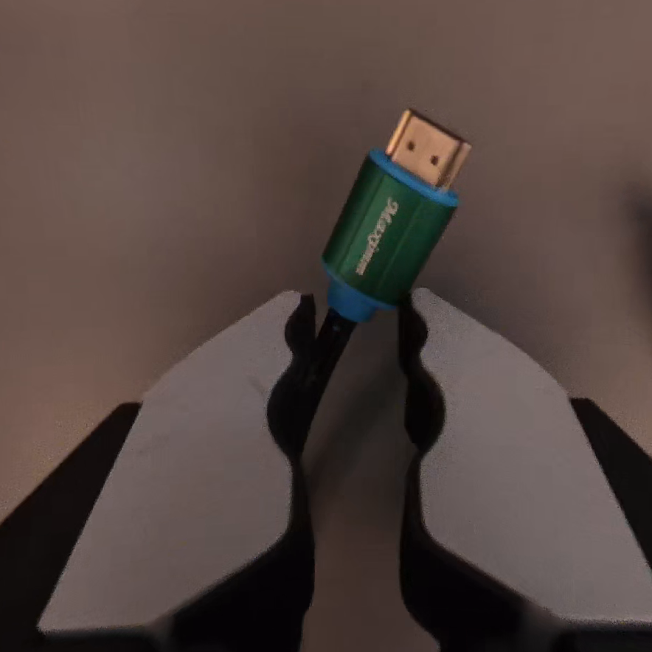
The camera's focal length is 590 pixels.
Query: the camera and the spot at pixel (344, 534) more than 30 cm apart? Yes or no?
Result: no
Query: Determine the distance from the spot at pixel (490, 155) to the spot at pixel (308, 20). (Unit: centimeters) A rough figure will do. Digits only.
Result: 7
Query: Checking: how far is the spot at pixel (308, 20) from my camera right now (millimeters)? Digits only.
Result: 166
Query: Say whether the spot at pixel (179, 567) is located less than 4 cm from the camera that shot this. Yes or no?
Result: no
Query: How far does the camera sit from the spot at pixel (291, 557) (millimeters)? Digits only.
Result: 71
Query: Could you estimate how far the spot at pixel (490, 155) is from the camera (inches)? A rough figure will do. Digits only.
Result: 6
